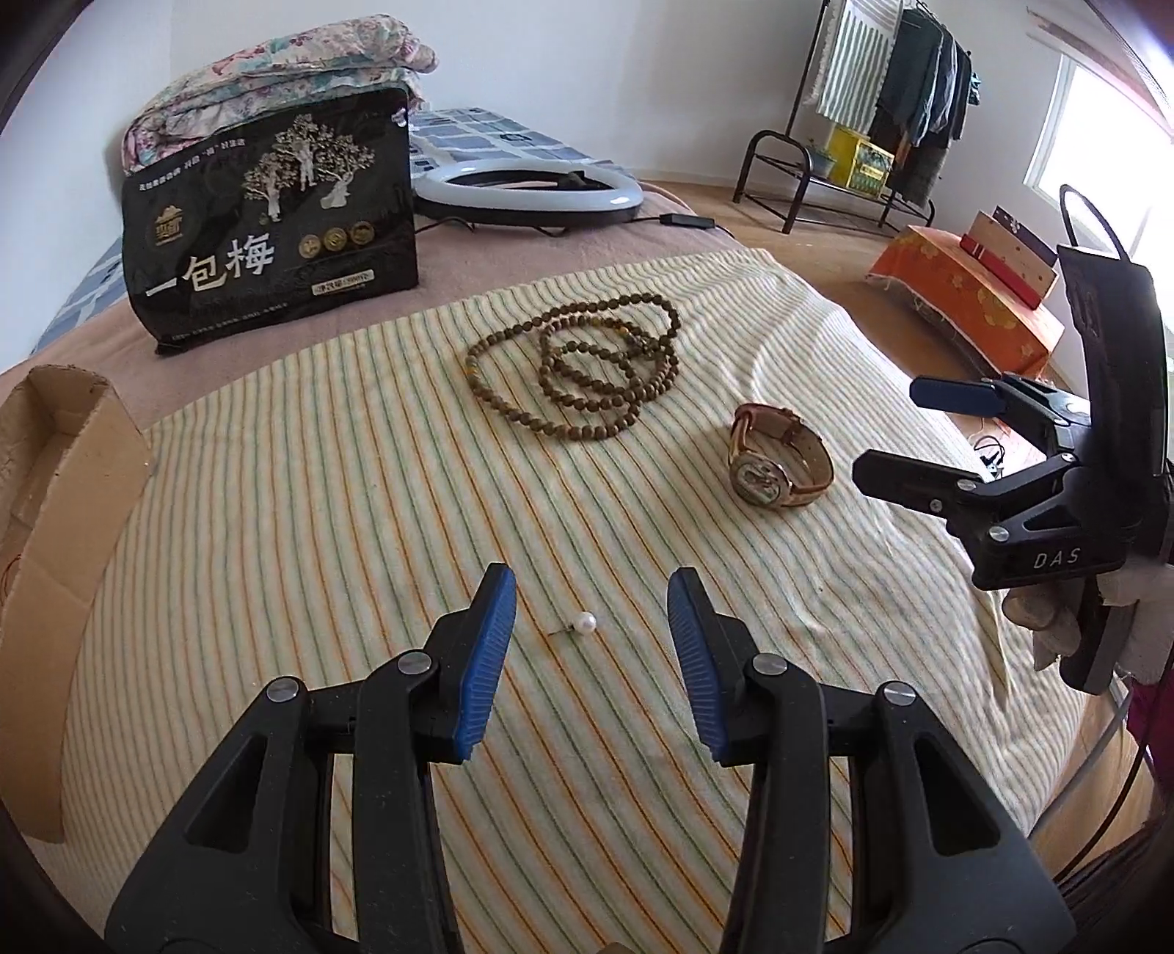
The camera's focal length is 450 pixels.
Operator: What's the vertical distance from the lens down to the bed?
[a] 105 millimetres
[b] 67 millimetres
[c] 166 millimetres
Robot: [c]
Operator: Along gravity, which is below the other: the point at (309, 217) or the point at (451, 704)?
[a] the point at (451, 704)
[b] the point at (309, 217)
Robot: [b]
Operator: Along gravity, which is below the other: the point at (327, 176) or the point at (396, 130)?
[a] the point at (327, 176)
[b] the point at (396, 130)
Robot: [a]
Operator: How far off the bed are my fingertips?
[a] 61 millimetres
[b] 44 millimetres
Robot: [b]
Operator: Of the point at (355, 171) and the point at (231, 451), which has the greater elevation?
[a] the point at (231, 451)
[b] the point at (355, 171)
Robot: [b]
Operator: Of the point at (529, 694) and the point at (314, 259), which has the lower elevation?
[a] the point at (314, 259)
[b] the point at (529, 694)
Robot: [b]
